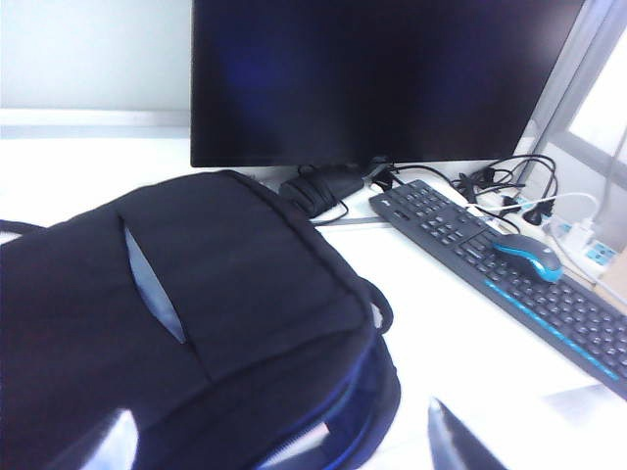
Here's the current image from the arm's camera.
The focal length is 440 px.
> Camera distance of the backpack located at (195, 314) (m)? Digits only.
0.324
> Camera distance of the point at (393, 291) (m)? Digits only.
0.572
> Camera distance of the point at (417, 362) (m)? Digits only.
0.489
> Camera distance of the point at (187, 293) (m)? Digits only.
0.342
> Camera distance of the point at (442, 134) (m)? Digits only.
0.680
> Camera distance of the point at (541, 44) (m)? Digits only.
0.632
